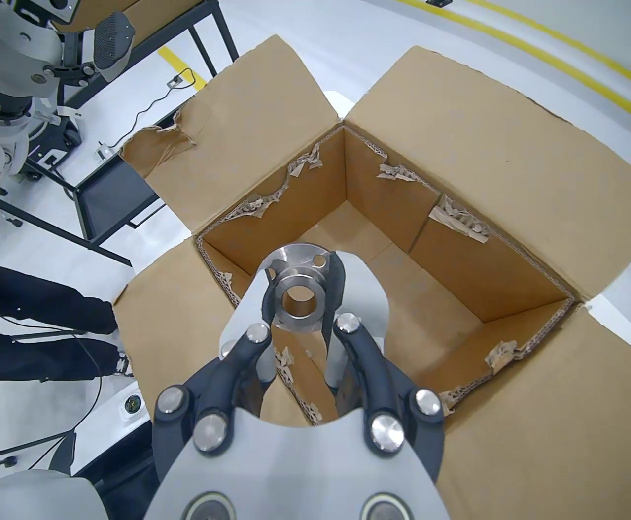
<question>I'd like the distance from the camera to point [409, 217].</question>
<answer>About 31.3 centimeters from the camera.</answer>
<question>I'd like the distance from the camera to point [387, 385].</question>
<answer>About 7.0 centimeters from the camera.</answer>
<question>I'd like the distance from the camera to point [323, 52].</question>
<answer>About 148.7 centimeters from the camera.</answer>
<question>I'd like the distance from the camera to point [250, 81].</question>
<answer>About 26.9 centimeters from the camera.</answer>
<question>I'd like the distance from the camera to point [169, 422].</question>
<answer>About 6.3 centimeters from the camera.</answer>
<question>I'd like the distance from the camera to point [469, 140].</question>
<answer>About 23.1 centimeters from the camera.</answer>
